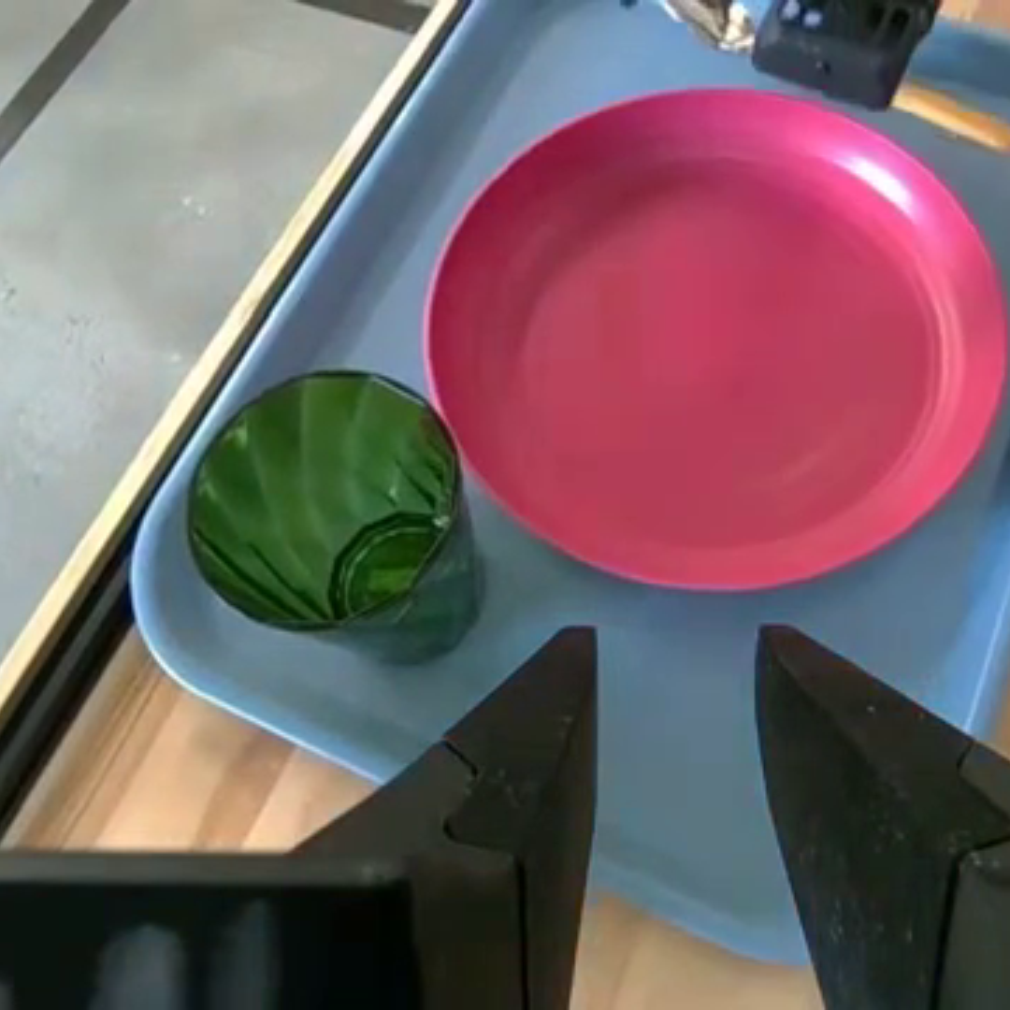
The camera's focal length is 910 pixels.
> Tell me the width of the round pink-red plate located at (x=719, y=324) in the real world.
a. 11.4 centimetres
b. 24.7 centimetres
b
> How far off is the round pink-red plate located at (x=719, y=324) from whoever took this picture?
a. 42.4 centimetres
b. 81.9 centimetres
a
